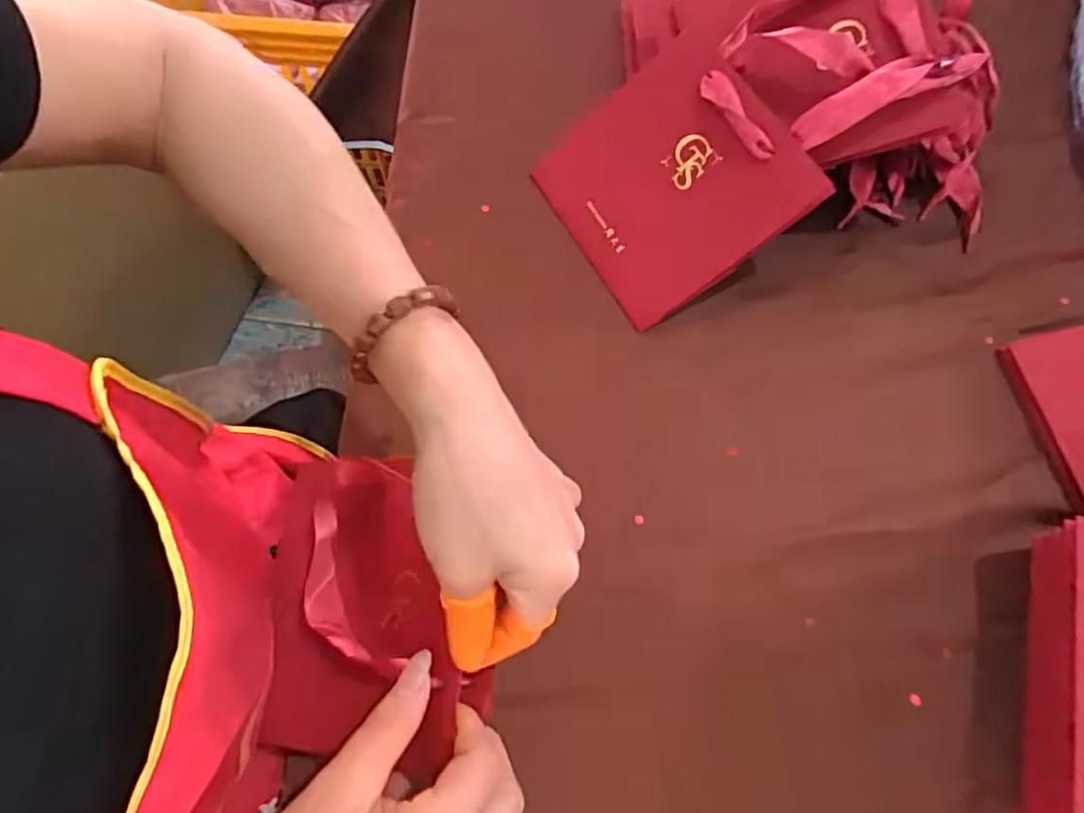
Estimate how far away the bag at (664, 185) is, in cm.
40.7
